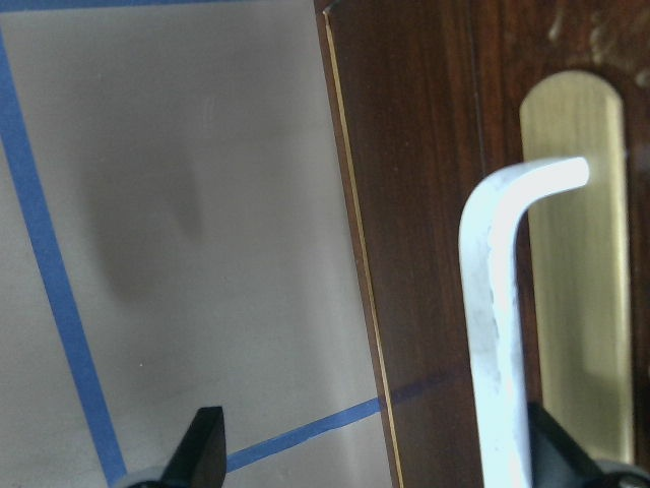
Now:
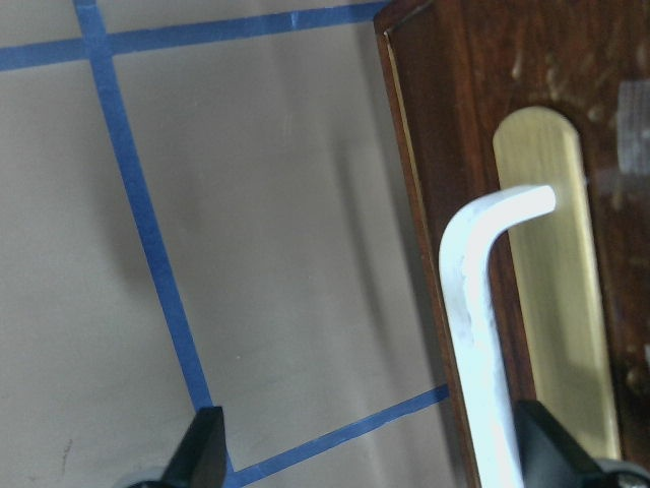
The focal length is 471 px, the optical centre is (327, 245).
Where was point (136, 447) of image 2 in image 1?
[15, 463]
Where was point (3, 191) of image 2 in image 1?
out of view
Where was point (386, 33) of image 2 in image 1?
[325, 12]
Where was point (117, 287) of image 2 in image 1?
out of view
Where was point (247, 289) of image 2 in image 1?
[154, 289]
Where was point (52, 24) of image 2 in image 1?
out of view
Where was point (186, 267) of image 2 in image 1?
[81, 262]
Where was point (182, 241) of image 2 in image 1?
[77, 232]
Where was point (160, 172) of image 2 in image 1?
[54, 152]
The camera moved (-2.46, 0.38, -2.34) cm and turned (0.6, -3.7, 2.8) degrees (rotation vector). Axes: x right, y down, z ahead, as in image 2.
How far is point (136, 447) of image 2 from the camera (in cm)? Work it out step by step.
Match in image 1: (15, 463)
Lens distortion: small
Without the rotation = (15, 463) rotated by (-0.6, 3.7, -2.8) degrees = (66, 474)
Shift in x = 66 - 136 = -70 px
Pixels from centre = 66 - 327 = -261 px
Depth = (focal length * move right - pixels from centre * move ahead) / shift = (471 * (-2.46) - (-261) * (-2.34)) / (-70) = (-1158.66 - 610.74) / (-70) = -1769.4 / (-70) = 25.3 cm
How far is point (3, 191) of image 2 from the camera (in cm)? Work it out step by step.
Match in image 1: out of view, so can't triangulate
Estimated depth ~ 21.8 cm
